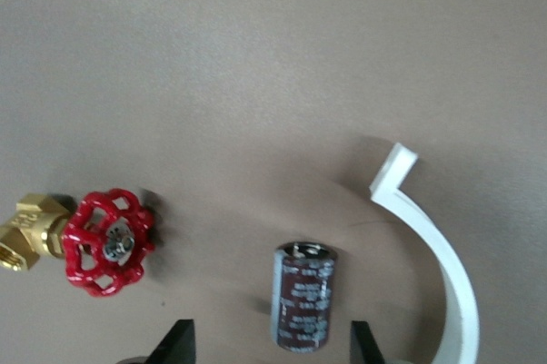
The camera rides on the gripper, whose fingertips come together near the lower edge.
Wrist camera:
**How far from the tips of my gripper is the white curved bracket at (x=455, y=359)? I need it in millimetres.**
87 millimetres in a straight line.

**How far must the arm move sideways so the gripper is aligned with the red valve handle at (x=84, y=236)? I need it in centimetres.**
About 7.6 centimetres to the left.

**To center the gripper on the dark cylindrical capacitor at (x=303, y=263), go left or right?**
The answer is right.

